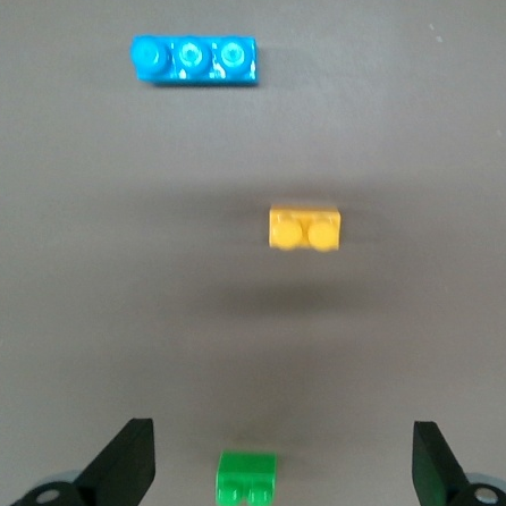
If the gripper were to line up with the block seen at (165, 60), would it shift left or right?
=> Left.
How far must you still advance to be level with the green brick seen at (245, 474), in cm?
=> Approximately 28.8 centimeters.
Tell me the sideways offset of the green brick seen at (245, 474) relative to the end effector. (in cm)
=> Left by 6.2 centimeters.
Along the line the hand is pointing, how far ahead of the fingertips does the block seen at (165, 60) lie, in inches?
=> Approximately 7.4 inches.
